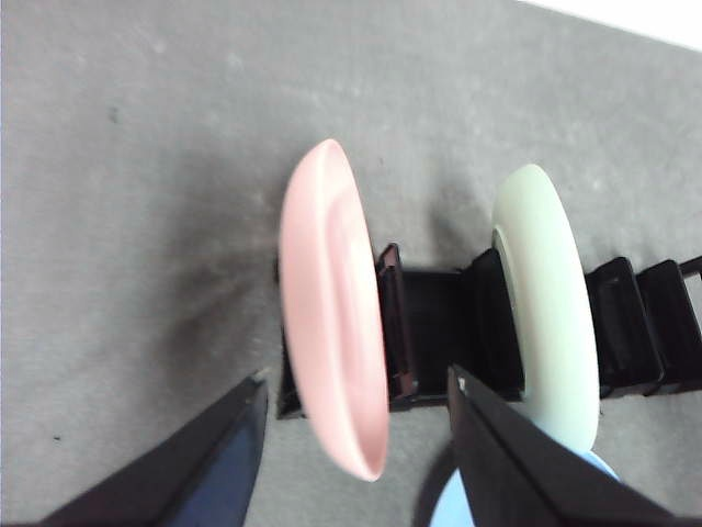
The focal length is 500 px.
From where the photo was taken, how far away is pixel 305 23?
517 mm

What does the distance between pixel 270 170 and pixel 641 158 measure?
0.46m

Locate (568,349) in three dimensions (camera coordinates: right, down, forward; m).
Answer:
(0.112, 0.046, 0.269)

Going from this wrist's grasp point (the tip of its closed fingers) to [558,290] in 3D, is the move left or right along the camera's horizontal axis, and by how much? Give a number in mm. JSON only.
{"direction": "right", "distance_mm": 108}

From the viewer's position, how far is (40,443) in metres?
0.31

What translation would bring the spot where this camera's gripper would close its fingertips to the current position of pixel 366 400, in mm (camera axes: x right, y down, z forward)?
(4, 54, 184)

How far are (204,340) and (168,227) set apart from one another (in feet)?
0.31

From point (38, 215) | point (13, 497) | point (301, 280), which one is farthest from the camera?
point (38, 215)

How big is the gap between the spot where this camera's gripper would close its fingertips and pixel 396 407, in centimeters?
27.4

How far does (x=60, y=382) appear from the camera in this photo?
32.6 cm

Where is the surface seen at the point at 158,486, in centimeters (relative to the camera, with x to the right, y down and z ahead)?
(-3.0, 3.3, 7.5)

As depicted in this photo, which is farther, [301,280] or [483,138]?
[483,138]

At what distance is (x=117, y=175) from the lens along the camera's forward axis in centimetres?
39.0

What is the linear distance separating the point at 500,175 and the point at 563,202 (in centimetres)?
7.8

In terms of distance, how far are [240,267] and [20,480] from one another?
194 mm

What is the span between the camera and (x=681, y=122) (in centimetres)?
67.2

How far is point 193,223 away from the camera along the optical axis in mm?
396

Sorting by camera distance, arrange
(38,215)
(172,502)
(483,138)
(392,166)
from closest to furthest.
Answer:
1. (172,502)
2. (38,215)
3. (392,166)
4. (483,138)

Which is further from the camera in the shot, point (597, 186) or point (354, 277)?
point (597, 186)

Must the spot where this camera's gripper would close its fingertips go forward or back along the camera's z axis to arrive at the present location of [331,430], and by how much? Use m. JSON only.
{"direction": "forward", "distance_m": 0.114}

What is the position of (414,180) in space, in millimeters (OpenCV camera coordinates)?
(53, -82, 485)

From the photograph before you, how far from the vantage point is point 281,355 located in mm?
379

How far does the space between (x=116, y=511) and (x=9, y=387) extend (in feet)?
1.02

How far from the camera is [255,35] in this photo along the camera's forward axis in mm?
488

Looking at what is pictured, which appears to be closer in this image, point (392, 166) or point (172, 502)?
point (172, 502)

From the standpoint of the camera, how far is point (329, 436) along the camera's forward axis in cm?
23.9

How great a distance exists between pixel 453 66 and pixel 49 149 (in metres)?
0.41
